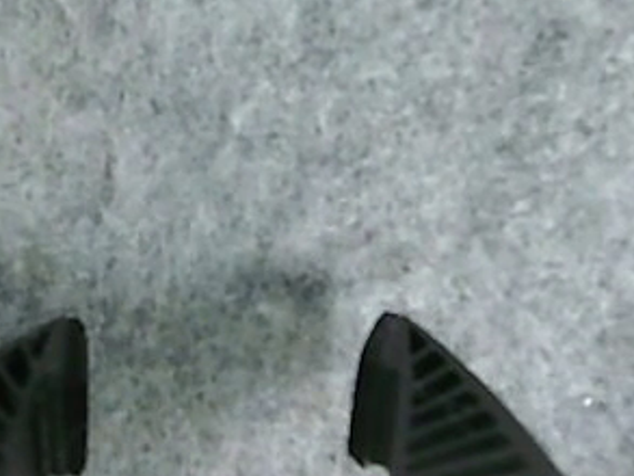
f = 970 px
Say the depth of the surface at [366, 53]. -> Estimated at 13.2 cm.
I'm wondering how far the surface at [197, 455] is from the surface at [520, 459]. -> About 5.5 cm.
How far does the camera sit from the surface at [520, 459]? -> About 10.1 cm from the camera.
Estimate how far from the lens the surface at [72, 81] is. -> It's roughly 13.3 cm from the lens.
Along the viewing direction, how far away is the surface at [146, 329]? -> It's 13.8 cm away.
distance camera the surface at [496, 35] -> The camera is 13.2 cm from the surface at [496, 35].
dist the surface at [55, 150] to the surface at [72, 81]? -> It's about 1.0 cm.
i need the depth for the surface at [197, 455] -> 14.1 cm.
